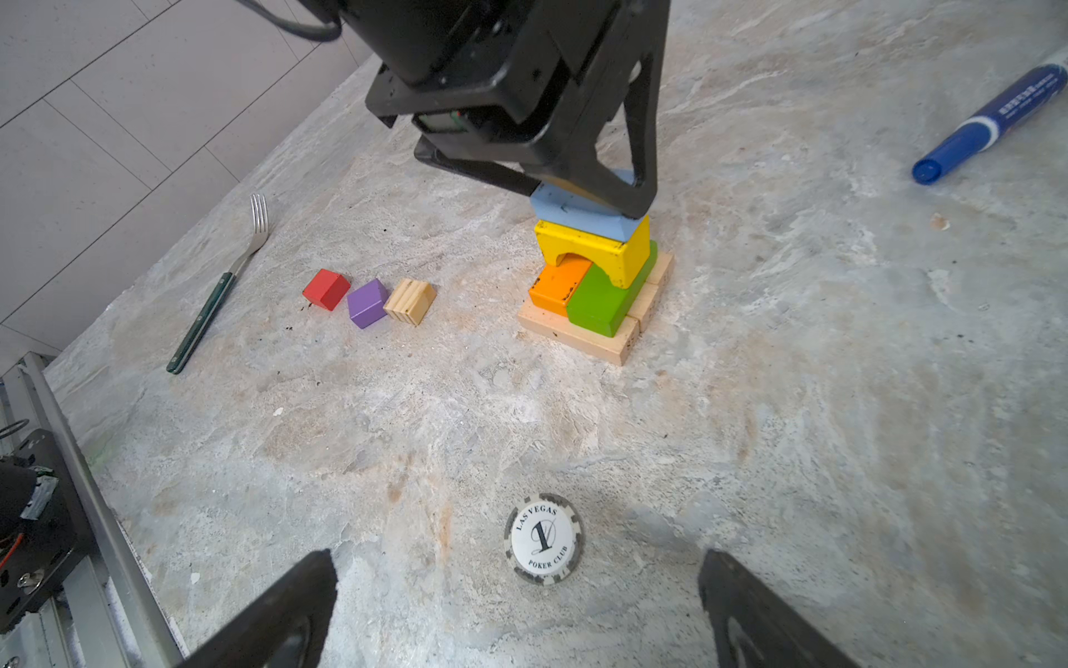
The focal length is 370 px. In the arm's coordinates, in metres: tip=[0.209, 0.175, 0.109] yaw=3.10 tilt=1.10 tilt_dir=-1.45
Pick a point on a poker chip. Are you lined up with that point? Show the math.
Poker chip: at (543, 530)
Going straight down, the gripper lands at: (577, 603)
Gap right in the image ≈ -0.014 m
Gap up in the image ≈ 0.030 m
Image right, in the arm's axes = (cos(yaw), sin(yaw)) = (cos(3.10), sin(3.10)) = (-0.999, 0.042)
Image up, in the arm's axes = (-sin(yaw), cos(yaw)) = (-0.042, -0.999)
Move = gap right * image right + gap up * image up = -0.014 * (-0.999, 0.042) + 0.030 * (-0.042, -0.999) = (0.013, -0.031) m
Target = tip + move = (0.209, 0.175) + (0.013, -0.031) = (0.222, 0.144) m
Distance to move = sqrt(0.013^2 + (-0.031)^2) = 0.034 m
Lined up (within 0.02 m)? 0.034 >= 0.02, so no
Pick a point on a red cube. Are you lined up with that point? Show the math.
Red cube: at (328, 286)
Going straight down, the gripper lands at: (577, 603)
Gap right in the image ≈ -0.196 m
Gap up in the image ≈ 0.233 m
Image right, in the arm's axes = (cos(yaw), sin(yaw)) = (cos(3.10), sin(3.10)) = (-0.999, 0.042)
Image up, in the arm's axes = (-sin(yaw), cos(yaw)) = (-0.042, -0.999)
Move = gap right * image right + gap up * image up = -0.196 * (-0.999, 0.042) + 0.233 * (-0.042, -0.999) = (0.186, -0.241) m
Target = tip + move = (0.209, 0.175) + (0.186, -0.241) = (0.395, -0.066) m
Distance to move = sqrt(0.186^2 + (-0.241)^2) = 0.304 m
Lined up (within 0.02 m)? 0.304 >= 0.02, so no
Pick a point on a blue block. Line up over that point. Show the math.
Blue block: at (561, 207)
Going straight down, the gripper lands at: (577, 603)
Gap right in the image ≈ 0.022 m (measured in the arm's xy plane; from this camera angle, the point appears left of the landing spot)
Gap up in the image ≈ 0.163 m
Image right, in the arm's axes = (cos(yaw), sin(yaw)) = (cos(3.10), sin(3.10)) = (-0.999, 0.042)
Image up, in the arm's axes = (-sin(yaw), cos(yaw)) = (-0.042, -0.999)
Move = gap right * image right + gap up * image up = 0.022 * (-0.999, 0.042) + 0.163 * (-0.042, -0.999) = (-0.029, -0.162) m
Target = tip + move = (0.209, 0.175) + (-0.029, -0.162) = (0.180, 0.013) m
Distance to move = sqrt((-0.029)^2 + (-0.162)^2) = 0.165 m
Lined up already (within 0.02 m)? 0.165 >= 0.02, so no
